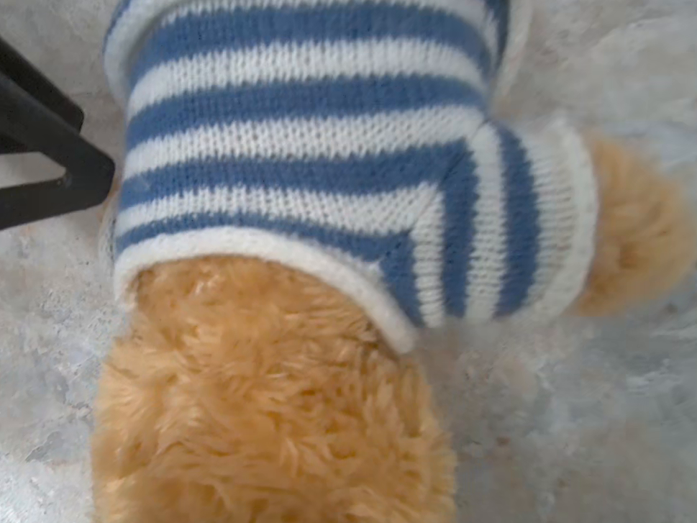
What distance is pixel 88,272 from the camera at? approx. 21.8 centimeters
Can you tell how far the blue-and-white striped sweater located at 300,114 is from the camera? approx. 12.4 centimeters
Does pixel 361,307 sit beyond the 20 centimeters mark from the camera? no
